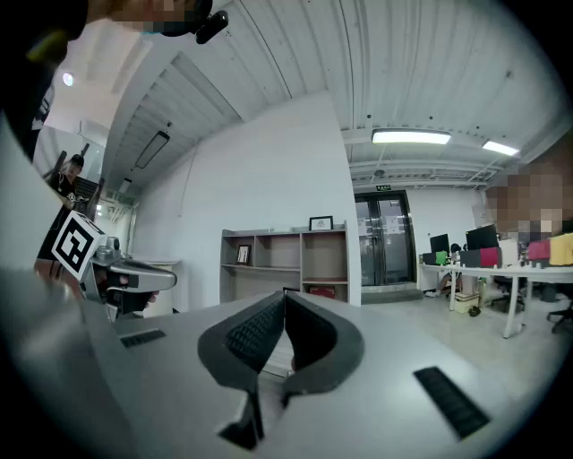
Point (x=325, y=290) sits 73 cm from the camera.
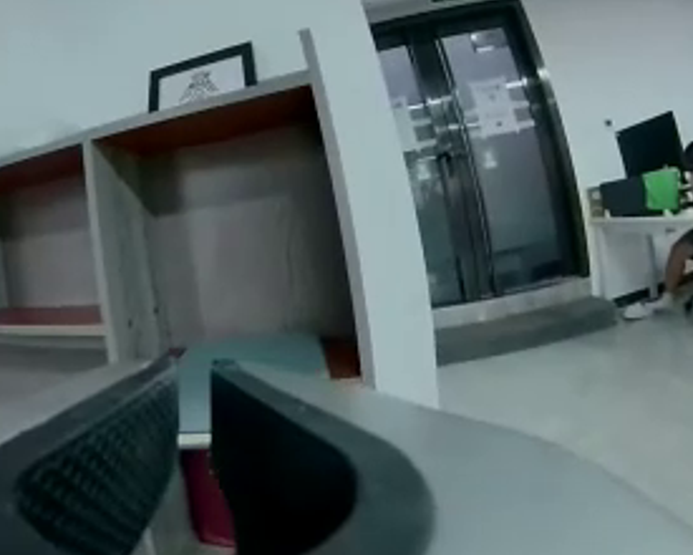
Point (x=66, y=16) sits 40 cm from the camera.
